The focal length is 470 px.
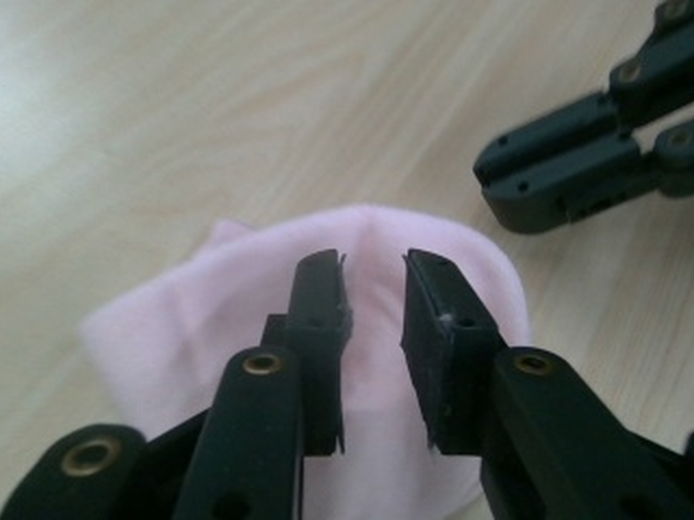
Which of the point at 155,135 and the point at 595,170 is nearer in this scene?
the point at 595,170

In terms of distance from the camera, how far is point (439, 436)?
0.256ft

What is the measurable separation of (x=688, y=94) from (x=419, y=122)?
89 millimetres

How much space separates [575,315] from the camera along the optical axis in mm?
157

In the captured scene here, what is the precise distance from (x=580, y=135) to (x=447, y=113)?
7.3cm

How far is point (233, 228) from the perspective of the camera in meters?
0.156

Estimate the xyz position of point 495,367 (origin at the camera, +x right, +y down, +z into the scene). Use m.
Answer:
(0.022, 0.016, 0.071)

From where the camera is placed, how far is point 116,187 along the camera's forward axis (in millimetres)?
159

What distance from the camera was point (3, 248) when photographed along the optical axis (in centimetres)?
14.2

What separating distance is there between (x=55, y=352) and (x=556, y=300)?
15.5cm

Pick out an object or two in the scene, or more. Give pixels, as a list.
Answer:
- folded pink sock (194, 334)

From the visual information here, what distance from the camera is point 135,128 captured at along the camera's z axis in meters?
0.173

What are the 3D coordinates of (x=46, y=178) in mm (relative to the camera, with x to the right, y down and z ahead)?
(-103, -28, 157)

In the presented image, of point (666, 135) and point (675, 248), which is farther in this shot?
point (675, 248)

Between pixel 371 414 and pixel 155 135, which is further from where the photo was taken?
pixel 155 135

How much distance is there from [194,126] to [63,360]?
0.095m

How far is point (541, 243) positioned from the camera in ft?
0.558

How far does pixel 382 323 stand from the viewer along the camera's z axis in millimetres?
118
